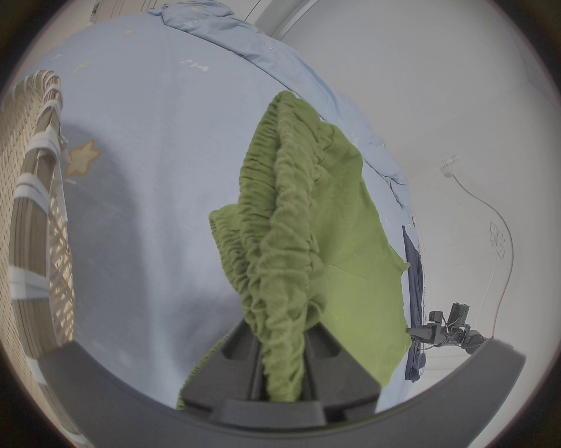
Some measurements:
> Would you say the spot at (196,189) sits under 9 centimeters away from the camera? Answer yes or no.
no
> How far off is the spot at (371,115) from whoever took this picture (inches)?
43.2 inches
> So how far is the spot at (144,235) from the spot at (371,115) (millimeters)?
1740 millimeters
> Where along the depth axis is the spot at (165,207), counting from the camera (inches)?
3.7 inches
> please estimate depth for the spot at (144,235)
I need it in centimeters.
8.0 centimeters
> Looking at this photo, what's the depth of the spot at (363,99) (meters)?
1.004 meters
